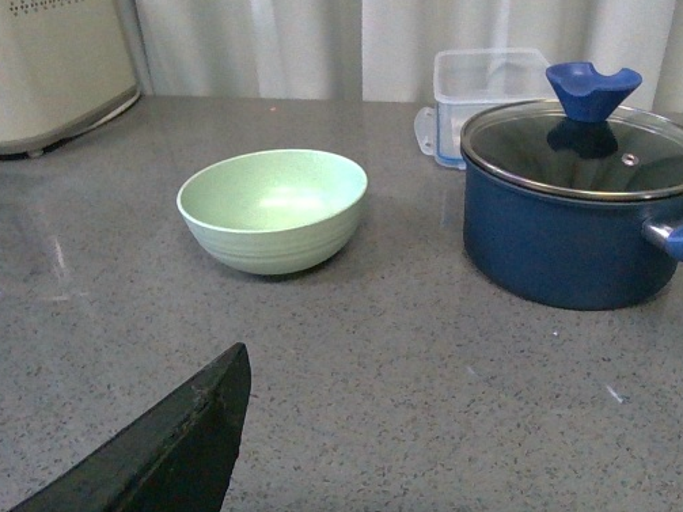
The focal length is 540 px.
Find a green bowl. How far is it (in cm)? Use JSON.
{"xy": [273, 211], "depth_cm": 44.8}
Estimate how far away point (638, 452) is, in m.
0.27
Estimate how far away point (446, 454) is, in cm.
26.4
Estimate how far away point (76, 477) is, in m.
0.07
